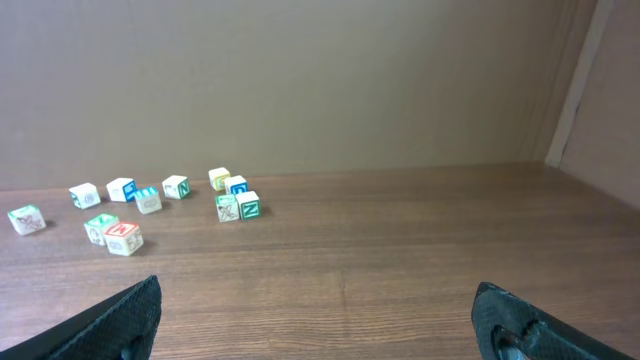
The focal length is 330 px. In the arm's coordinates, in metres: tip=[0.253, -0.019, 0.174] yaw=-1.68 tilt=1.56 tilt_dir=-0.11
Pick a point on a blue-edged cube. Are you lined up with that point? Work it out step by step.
Blue-edged cube: at (247, 199)
Spot straight below the gripper: below the image
Offset right in the image ~ -0.108 m
Offset up in the image ~ 0.354 m
Image right, in the arm's axes = (cos(yaw), sin(yaw)) = (cos(-1.68), sin(-1.68)) = (-0.109, -0.994)
Image up, in the arm's axes = (-sin(yaw), cos(yaw)) = (0.994, -0.109)
Move = offset right * image right + offset up * image up = -0.108 * (-0.109, -0.994) + 0.354 * (0.994, -0.109) = (0.364, 0.069) m
New position = tip + move = (0.253, -0.019) + (0.364, 0.069) = (0.617, 0.050) m
Length of the move = sqrt(0.364**2 + 0.069**2) = 0.370 m
Lined up (within 0.02 m)? 0.370 >= 0.02, so no
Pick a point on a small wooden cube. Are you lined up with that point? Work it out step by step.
Small wooden cube: at (105, 220)
Spot straight below the gripper: below the image
Offset right in the image ~ -0.290 m
Offset up in the image ~ 0.298 m
Image right, in the arm's axes = (cos(yaw), sin(yaw)) = (cos(-1.68), sin(-1.68)) = (-0.109, -0.994)
Image up, in the arm's axes = (-sin(yaw), cos(yaw)) = (0.994, -0.109)
Move = offset right * image right + offset up * image up = -0.290 * (-0.109, -0.994) + 0.298 * (0.994, -0.109) = (0.328, 0.256) m
New position = tip + move = (0.253, -0.019) + (0.328, 0.256) = (0.581, 0.237) m
Length of the move = sqrt(0.328**2 + 0.256**2) = 0.416 m
Lined up (within 0.02 m)? 0.416 >= 0.02, so no
